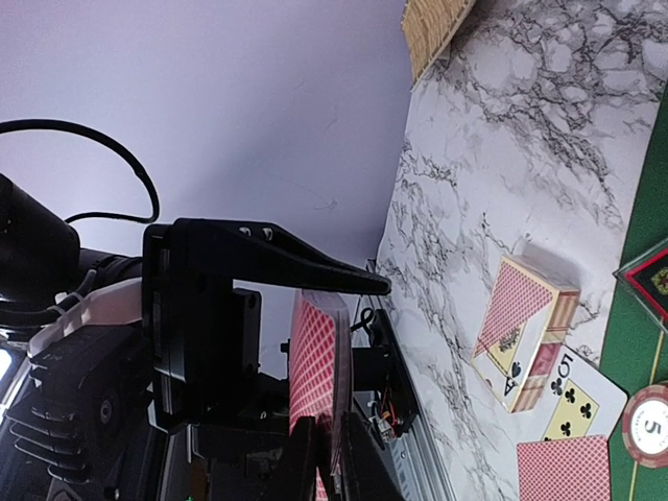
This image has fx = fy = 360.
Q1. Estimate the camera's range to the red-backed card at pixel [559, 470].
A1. around 16.0 centimeters

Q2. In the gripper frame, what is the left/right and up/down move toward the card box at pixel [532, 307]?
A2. right 12.7 centimeters and down 3.0 centimeters

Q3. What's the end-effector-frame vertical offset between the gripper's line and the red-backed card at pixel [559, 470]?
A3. down 10.6 centimeters

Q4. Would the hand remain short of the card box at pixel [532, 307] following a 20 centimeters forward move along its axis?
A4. nope

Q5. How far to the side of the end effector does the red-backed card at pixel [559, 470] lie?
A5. right 14.4 centimeters

